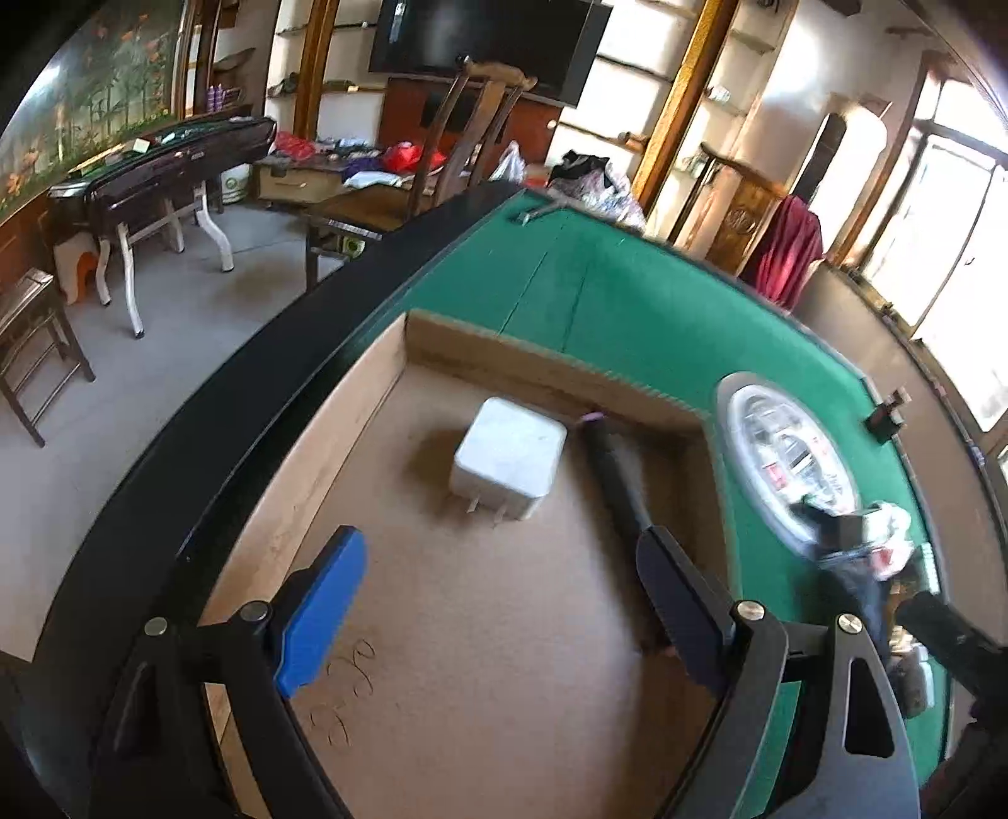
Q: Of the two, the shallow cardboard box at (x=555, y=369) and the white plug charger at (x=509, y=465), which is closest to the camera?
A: The white plug charger
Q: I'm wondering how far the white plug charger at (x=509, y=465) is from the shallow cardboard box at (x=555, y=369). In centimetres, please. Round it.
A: Approximately 8 cm
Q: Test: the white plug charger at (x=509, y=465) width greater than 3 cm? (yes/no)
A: Yes
